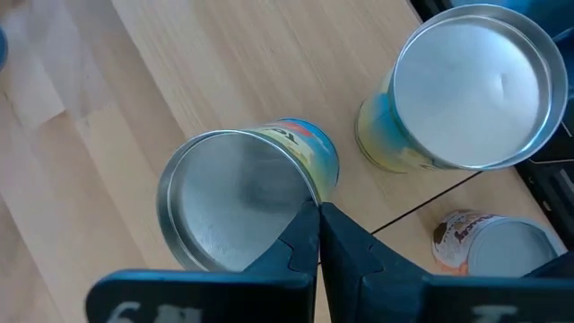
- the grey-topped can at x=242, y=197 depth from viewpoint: 12.8cm
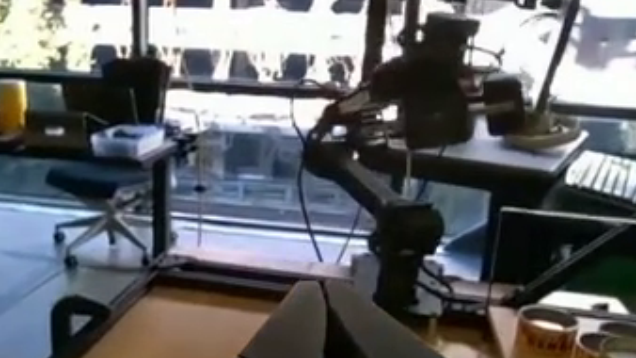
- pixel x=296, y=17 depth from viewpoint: 345.8cm
